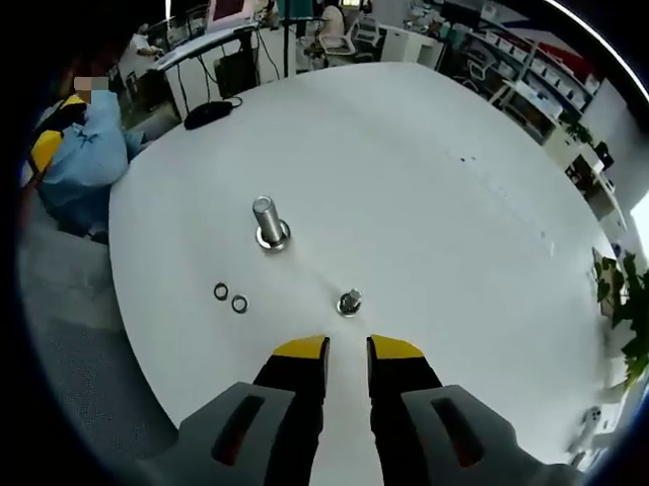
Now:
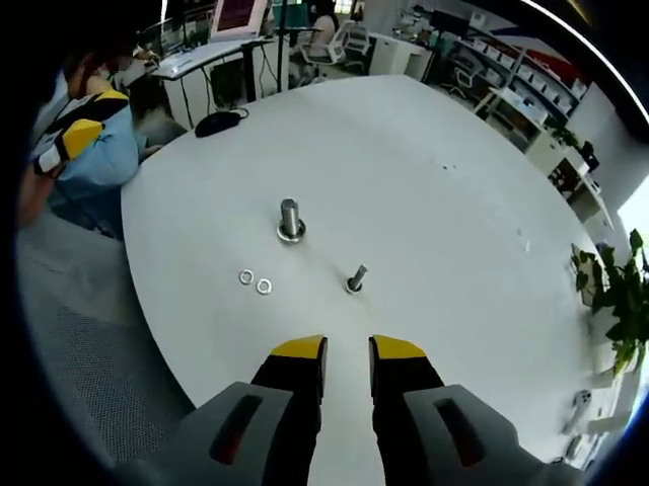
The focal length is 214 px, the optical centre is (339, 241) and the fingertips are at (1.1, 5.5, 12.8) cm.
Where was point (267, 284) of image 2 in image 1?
[244, 300]
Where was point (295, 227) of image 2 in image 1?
[277, 232]
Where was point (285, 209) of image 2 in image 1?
[258, 211]
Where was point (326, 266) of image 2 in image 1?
[315, 279]
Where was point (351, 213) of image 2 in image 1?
[349, 212]
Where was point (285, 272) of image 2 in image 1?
[265, 286]
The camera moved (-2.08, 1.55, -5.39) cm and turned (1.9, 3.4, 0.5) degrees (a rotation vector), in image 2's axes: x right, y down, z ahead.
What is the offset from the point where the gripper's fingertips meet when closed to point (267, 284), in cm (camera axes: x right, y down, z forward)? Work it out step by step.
Same point in image 1: (244, 300)
Lens distortion: too large to triangulate
Depth by eye ≈ 24.2 cm
Right of the camera ≈ -8.6 cm
Down from the camera ≈ 5.1 cm
Offset = (right, down, depth) − fingertips = (-8.6, 5.1, 24.2) − (1.1, 5.5, 12.8) = (-9.7, -0.4, 11.4) cm
Between the fingers? no
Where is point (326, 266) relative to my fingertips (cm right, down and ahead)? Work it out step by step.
Same point in image 1: (315, 279)
Lens distortion: small
Corrected for the turn = (315, 279) rotated by (-1.9, -3.4, -0.5) degrees = (302, 287)
Parallax in x = 302 − 326 = -24 px
Pixels from centre = 302 − 339 = -37 px
Depth = (focal length × move right − pixels from centre × move ahead) ÷ parallax = (214 × (-2.08) − (-37) × (-5.39)) ÷ (-24) = (-445.12 − 199.43) ÷ (-24) = -644.55 ÷ (-24) = 26.9 cm
Right of the camera = (x − centre x) × depth ÷ focal length = (326 − 339) × 26.9 ÷ 214 = -1.6 cm
Down from the camera = (y − centre y) × depth ÷ focal length = (266 − 241) × 26.9 ÷ 214 = 3.1 cm
Offset = (right, down, depth) − fingertips = (-1.6, 3.1, 26.9) − (1.1, 5.5, 12.8) = (-2.7, -2.4, 14.1) cm
Between the fingers? no
